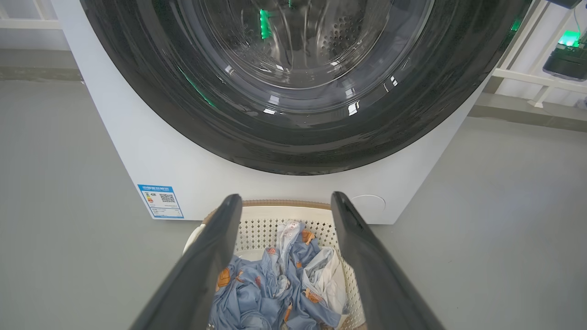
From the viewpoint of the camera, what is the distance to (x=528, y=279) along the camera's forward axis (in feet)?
1.59

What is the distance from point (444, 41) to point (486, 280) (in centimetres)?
52.2

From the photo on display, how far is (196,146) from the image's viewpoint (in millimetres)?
361

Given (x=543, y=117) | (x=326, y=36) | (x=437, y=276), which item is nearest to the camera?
(x=326, y=36)

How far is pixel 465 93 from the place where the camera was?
273mm

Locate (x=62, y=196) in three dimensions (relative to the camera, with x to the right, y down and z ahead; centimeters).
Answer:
(-55.8, 8.5, 52.0)

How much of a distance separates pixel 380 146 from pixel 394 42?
0.14 metres

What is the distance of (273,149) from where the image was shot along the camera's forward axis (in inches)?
13.22

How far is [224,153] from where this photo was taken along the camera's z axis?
1.107 ft

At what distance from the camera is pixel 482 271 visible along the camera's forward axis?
1.615 ft

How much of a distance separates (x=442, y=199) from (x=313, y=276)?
0.49 metres

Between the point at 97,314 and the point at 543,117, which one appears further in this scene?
the point at 543,117

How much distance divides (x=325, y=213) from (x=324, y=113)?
0.20m

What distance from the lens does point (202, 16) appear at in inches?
10.49

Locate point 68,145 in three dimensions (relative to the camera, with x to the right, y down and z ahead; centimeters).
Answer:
(-69.2, -5.1, 66.3)

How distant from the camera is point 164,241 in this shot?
0.47 meters

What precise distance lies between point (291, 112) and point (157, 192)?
30.2 centimetres

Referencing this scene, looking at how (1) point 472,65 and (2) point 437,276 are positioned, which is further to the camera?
(2) point 437,276

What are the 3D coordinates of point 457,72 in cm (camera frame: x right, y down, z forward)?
(19.7, -10.6, 26.2)

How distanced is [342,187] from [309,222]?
0.307 feet

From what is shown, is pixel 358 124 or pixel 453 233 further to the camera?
pixel 453 233

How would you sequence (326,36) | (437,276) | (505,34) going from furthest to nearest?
(437,276) > (326,36) > (505,34)

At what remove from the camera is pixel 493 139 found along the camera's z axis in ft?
3.27
